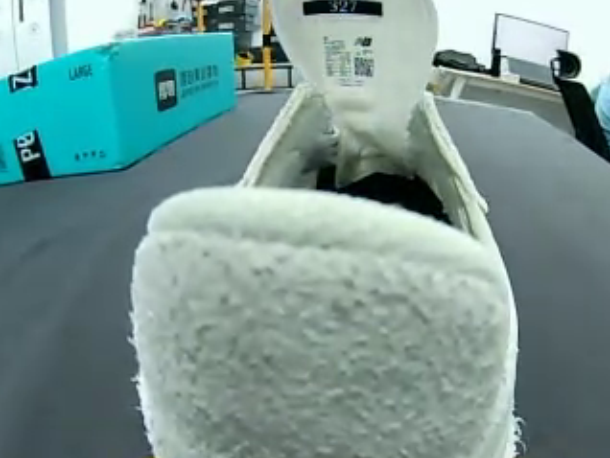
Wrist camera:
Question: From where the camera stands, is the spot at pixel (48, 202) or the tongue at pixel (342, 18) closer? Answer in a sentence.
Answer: Measured from the camera, the closer of the spot at pixel (48, 202) and the tongue at pixel (342, 18) is the tongue at pixel (342, 18).

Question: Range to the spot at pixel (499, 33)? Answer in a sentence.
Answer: From the viewpoint of this photo, the spot at pixel (499, 33) is 2565 millimetres away.

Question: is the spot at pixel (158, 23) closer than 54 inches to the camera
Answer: No.

